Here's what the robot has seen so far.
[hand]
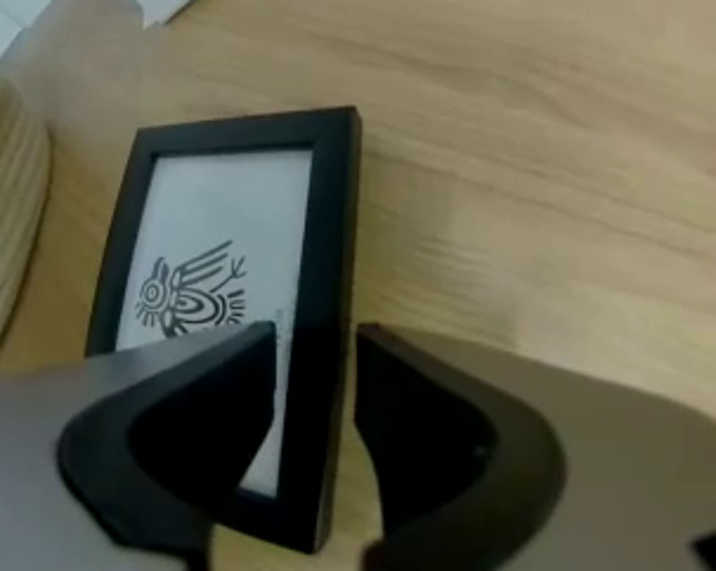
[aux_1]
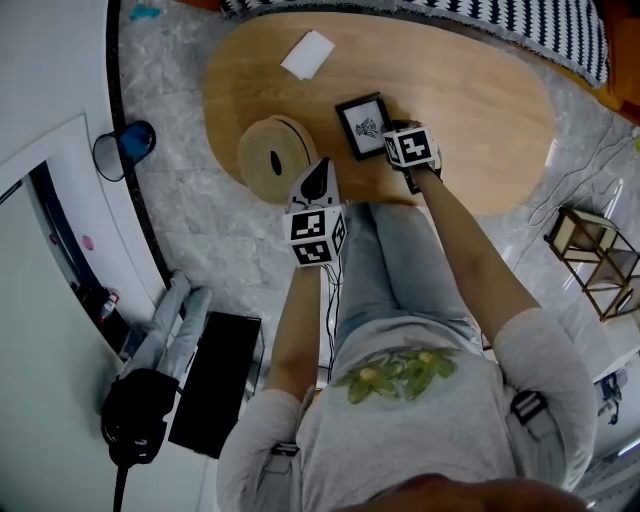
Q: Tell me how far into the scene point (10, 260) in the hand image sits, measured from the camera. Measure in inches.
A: 6.1 in.
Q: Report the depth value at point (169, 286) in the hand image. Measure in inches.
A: 5.0 in.
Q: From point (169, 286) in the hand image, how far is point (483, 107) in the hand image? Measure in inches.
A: 5.5 in.
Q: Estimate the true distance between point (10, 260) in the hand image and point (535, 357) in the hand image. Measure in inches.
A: 10.2 in.
